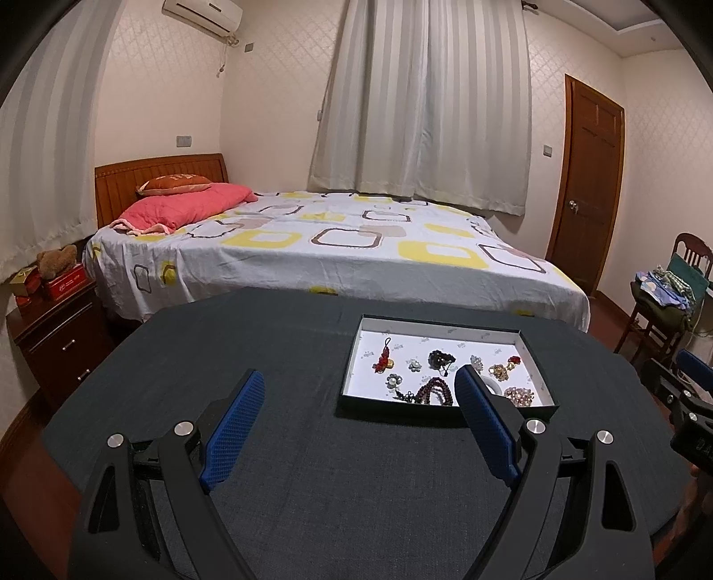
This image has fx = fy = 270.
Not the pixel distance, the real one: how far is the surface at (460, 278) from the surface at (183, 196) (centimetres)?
roughly 133.7 centimetres
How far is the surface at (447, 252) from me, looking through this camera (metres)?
Around 0.794 metres.
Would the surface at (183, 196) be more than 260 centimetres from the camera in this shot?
No
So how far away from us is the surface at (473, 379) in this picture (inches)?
I'd say 3.9 inches.
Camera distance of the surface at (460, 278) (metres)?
0.686 metres or so.
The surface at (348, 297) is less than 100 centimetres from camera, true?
Yes
